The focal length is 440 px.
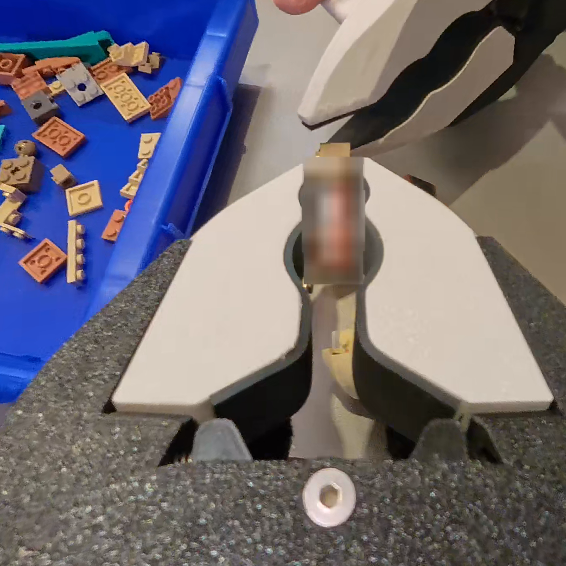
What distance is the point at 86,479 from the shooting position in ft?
0.210

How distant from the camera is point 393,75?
12.0 centimetres

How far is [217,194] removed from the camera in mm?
232

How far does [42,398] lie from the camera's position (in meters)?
0.073

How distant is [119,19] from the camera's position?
0.801 feet

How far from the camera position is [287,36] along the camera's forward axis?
0.259 meters

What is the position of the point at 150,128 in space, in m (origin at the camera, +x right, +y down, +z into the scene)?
(-0.074, -0.091, 0.246)

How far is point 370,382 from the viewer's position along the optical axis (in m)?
0.076

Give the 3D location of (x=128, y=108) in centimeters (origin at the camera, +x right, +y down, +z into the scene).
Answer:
(-8.6, -10.2, 24.5)

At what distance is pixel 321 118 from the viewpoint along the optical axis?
12.6 cm

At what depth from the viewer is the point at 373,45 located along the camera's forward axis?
0.112 m

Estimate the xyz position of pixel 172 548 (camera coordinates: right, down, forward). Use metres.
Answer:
(-0.011, 0.026, 0.054)
